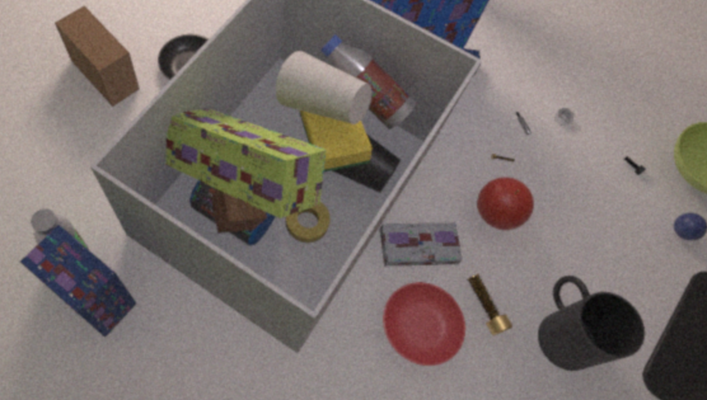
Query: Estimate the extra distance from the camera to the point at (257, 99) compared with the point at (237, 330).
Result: 0.15 metres
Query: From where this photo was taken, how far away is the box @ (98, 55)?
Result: 0.82 metres
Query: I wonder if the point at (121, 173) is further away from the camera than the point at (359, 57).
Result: no
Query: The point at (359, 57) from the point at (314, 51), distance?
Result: 0.15 metres
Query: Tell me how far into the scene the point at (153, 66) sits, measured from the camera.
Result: 0.94 metres
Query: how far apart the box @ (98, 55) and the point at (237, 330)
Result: 0.45 metres
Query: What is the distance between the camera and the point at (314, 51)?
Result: 0.92 metres
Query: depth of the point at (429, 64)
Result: 0.82 metres
